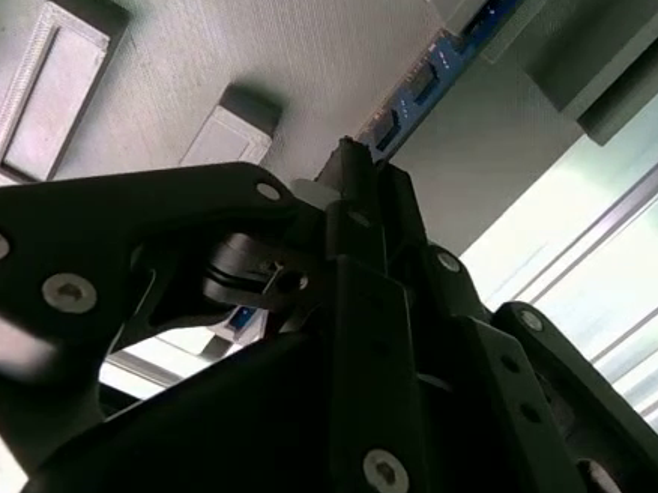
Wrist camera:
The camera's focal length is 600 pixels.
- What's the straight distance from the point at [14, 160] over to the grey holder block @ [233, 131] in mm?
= 64
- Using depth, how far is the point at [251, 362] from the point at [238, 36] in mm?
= 99
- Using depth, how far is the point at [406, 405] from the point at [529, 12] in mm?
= 91
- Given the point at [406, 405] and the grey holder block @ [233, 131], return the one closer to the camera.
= point at [406, 405]
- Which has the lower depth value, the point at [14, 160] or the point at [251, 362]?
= point at [251, 362]
